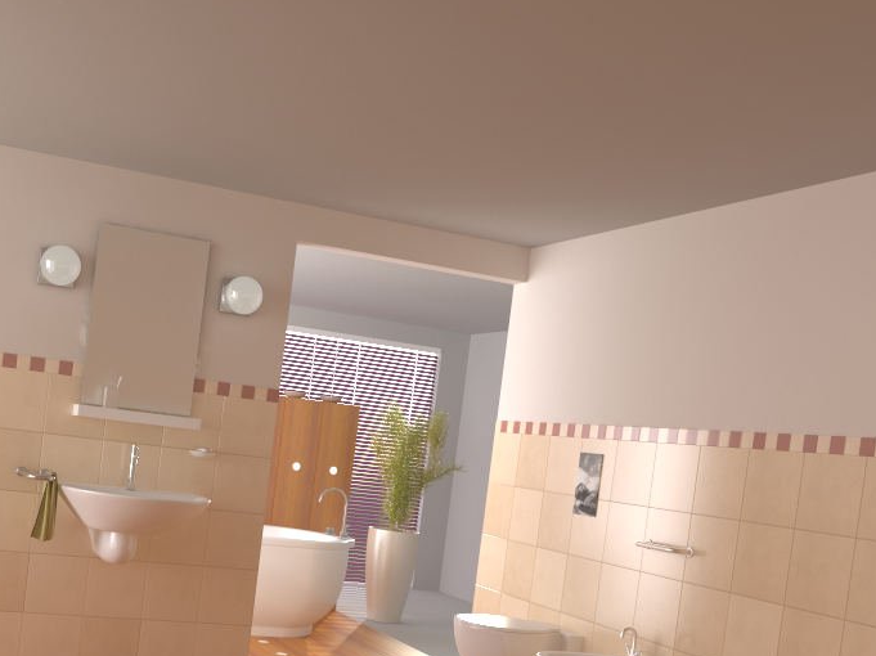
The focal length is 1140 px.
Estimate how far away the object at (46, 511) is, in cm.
489.2
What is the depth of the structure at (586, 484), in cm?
509.2
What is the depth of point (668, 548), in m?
4.500
